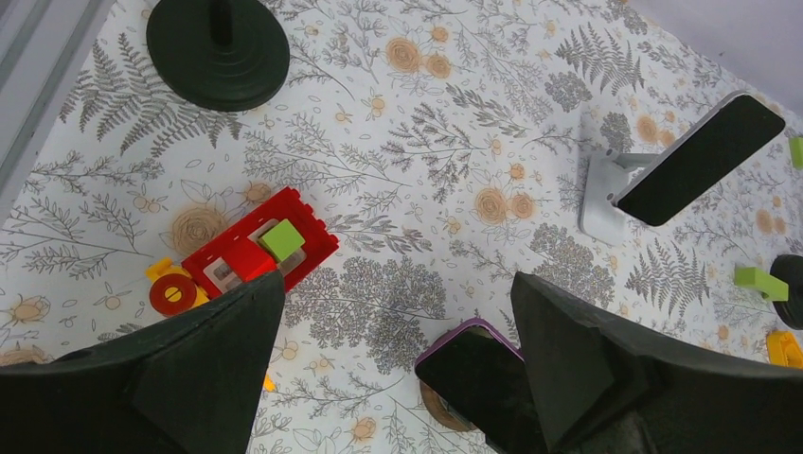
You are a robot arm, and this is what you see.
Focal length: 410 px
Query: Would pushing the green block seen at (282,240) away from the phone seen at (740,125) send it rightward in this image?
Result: no
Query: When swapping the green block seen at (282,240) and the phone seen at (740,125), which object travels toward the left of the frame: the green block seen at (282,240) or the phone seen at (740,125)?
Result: the phone
